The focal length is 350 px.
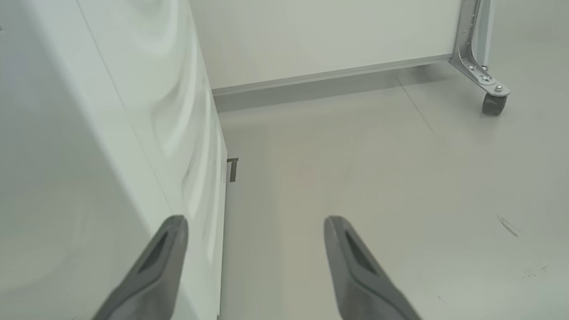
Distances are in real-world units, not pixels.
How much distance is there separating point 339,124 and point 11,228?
0.720m

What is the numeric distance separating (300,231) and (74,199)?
411 mm

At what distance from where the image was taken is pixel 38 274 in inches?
11.46

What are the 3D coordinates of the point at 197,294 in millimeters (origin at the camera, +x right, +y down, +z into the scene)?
(-100, 153, 374)

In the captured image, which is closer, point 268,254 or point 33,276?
point 33,276

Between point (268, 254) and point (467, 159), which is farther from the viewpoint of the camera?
point (467, 159)

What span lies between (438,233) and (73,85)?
1.779ft

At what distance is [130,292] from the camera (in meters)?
0.071

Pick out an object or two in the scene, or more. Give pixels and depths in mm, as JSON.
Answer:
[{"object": "caster", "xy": [491, 103], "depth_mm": 811}]

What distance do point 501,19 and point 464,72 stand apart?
532mm

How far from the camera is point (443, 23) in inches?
34.53

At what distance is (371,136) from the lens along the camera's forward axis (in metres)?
0.811

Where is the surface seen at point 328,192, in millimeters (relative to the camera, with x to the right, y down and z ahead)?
(82, 62, 679)

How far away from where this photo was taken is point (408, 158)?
2.397ft

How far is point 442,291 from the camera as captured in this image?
481 mm

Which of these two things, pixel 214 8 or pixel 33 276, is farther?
pixel 214 8

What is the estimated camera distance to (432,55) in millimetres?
919

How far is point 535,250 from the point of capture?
0.523 meters
